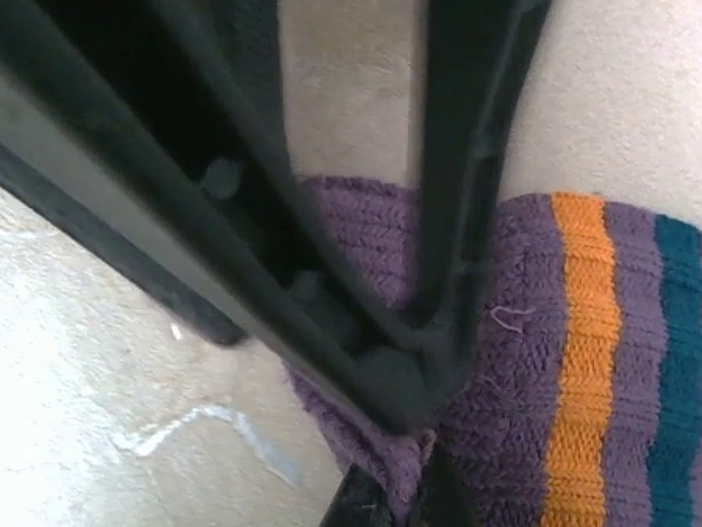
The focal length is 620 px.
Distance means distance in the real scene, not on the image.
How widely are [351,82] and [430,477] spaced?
0.074 m

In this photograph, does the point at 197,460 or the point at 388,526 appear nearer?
the point at 388,526

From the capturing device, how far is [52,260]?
4.04 inches

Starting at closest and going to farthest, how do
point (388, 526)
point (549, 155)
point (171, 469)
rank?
point (388, 526)
point (171, 469)
point (549, 155)

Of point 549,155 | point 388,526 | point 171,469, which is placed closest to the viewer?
point 388,526

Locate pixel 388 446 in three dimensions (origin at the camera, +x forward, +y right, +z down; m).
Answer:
(0.082, 0.005, 0.024)

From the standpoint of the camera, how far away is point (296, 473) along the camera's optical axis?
0.101m

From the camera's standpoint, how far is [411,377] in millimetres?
89

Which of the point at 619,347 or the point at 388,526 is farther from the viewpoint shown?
the point at 619,347

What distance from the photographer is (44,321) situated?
0.330 ft

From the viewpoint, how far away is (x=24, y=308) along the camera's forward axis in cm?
10.0

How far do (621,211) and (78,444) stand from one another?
0.333ft

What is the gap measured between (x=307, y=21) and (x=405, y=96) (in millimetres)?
23

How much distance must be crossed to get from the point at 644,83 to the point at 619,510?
8.7 cm

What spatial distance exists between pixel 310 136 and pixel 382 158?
14mm

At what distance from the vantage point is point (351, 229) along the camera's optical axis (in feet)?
0.339

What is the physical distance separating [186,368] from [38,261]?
2.9cm

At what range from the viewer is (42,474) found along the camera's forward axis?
0.315ft

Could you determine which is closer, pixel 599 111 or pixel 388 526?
pixel 388 526

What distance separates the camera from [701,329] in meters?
0.110

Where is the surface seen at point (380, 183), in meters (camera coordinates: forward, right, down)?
(0.111, 0.006, -0.014)

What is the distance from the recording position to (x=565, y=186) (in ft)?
0.392

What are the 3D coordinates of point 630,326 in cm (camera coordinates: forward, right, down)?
(10.6, 5.0, 1.1)
